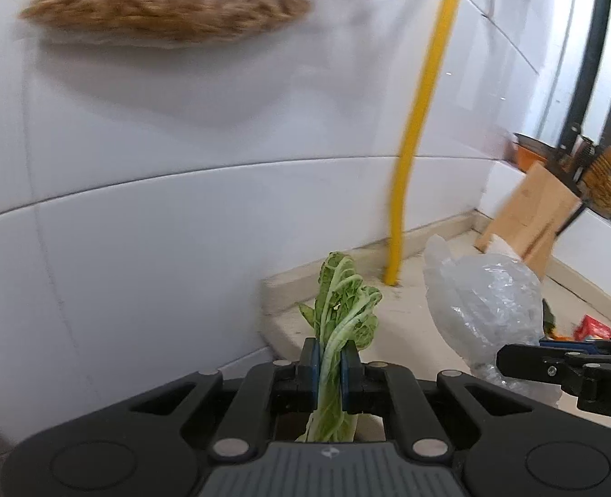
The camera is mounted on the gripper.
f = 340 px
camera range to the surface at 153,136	21 centimeters
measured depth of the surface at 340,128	32 centimeters
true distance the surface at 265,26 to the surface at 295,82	8 centimeters
